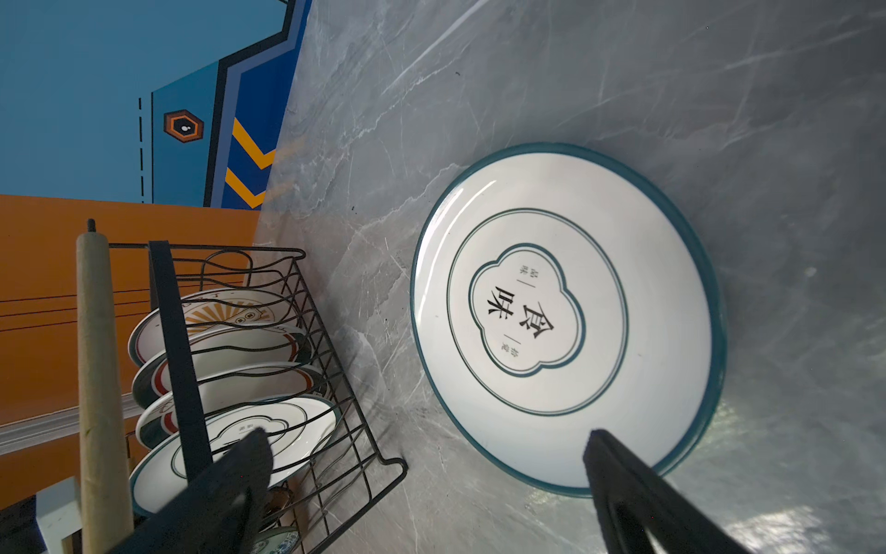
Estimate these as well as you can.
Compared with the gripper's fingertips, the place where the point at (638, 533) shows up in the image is lower.
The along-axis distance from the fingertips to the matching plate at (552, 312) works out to 0.085 meters.
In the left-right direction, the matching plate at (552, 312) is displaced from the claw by 0.070 meters to the right.
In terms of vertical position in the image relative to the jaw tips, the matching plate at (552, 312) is further up.
